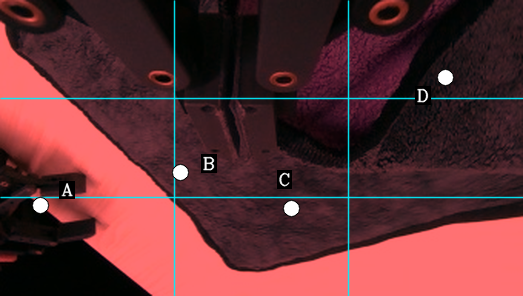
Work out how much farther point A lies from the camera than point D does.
approximately 309 mm
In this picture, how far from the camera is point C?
approximately 261 mm
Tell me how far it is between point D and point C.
approximately 146 mm
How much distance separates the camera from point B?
approximately 296 mm
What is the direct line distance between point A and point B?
approximately 296 mm
